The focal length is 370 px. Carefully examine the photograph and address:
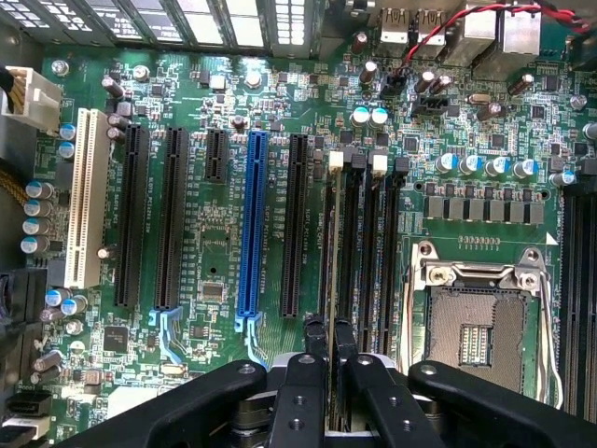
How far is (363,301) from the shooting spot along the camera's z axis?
0.184 m

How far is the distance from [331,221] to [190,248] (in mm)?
73

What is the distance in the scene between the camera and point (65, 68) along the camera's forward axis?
18.8 centimetres

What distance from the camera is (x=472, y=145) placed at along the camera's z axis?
0.623 feet

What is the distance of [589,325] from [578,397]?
3.7 cm

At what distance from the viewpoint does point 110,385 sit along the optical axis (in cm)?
18.4

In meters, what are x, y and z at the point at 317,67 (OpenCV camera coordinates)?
(0.010, -0.084, 0.191)

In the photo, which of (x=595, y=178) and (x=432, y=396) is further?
(x=595, y=178)

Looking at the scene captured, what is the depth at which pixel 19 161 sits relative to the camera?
18.3 cm

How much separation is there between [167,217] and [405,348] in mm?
135

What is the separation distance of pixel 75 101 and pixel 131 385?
0.489 ft

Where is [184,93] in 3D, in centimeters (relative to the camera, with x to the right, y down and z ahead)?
(-5.9, -7.0, 19.0)

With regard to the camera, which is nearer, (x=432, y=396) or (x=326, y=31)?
(x=432, y=396)

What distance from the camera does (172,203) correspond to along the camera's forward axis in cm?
18.0

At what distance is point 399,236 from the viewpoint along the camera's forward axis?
7.40 inches

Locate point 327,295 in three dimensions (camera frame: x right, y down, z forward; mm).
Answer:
(15, 34, 185)

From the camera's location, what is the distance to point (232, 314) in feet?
0.612

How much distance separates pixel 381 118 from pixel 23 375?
214 mm

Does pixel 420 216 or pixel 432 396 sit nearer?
pixel 432 396

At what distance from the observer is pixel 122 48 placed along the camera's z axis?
190 mm

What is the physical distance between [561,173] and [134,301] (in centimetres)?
22.8
